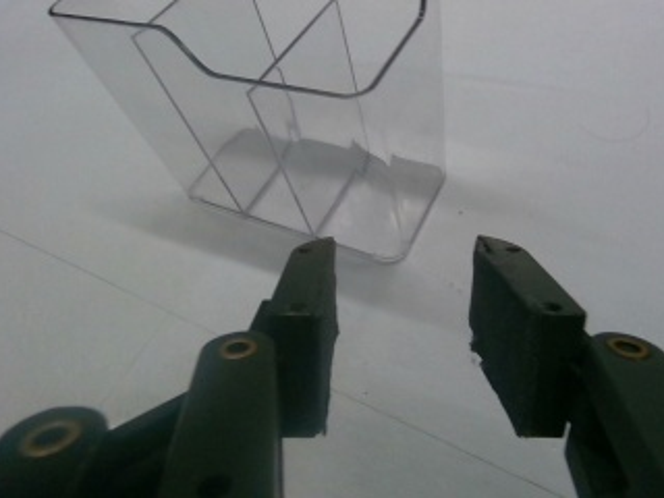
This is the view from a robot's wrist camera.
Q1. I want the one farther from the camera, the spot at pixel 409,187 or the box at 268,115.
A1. The spot at pixel 409,187

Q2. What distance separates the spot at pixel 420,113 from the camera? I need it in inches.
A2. 6 in

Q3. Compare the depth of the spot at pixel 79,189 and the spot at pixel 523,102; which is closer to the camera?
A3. The spot at pixel 523,102

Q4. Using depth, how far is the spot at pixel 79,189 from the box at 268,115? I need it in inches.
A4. 7 in

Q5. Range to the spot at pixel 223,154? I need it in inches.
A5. 7 in

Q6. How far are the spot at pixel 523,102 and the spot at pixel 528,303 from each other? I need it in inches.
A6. 8 in

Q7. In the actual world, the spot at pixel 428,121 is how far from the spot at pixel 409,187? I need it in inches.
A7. 1 in

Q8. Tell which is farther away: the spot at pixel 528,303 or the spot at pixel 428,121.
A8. The spot at pixel 428,121

